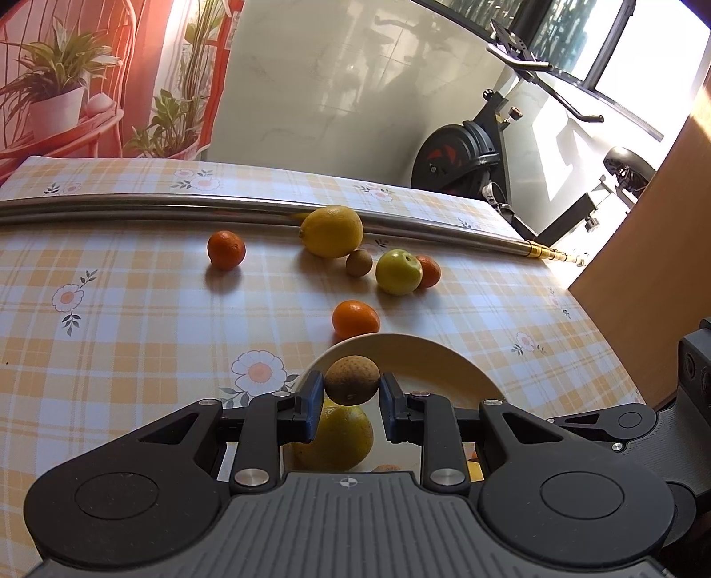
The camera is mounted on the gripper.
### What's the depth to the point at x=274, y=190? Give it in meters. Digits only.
0.417

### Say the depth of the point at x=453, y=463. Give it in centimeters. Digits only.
6.5

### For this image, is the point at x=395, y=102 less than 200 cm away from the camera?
yes

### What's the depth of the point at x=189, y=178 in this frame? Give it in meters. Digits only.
0.376

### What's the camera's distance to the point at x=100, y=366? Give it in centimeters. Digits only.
18.2

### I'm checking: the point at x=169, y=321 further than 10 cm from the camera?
yes

